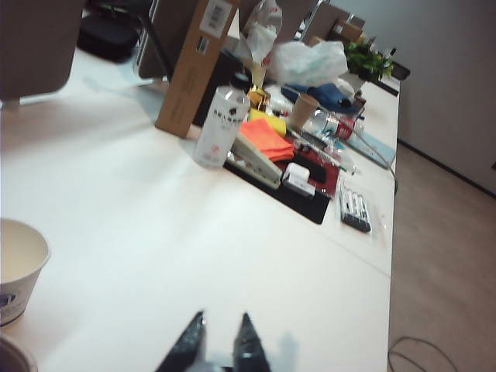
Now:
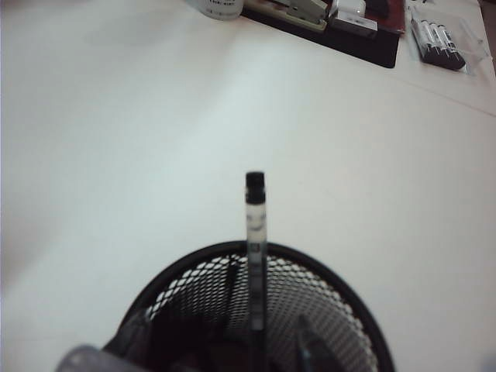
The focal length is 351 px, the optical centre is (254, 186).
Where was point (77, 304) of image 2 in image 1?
out of view
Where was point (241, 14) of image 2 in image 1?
[223, 166]
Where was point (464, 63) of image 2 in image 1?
[370, 229]
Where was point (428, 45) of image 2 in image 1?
[346, 212]
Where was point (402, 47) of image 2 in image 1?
[330, 209]
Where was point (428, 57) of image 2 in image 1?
[346, 220]
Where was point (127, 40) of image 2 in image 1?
[142, 177]
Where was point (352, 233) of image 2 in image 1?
[270, 346]
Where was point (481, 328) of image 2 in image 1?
out of view
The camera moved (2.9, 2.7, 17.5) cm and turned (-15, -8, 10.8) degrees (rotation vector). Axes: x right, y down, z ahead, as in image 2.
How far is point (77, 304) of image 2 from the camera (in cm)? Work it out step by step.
In image 1: out of view, so can't triangulate
Depth by eye ≈ 20.3 cm
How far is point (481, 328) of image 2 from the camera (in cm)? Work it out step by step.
In image 1: out of view, so can't triangulate
Depth by eye ≈ 24.6 cm
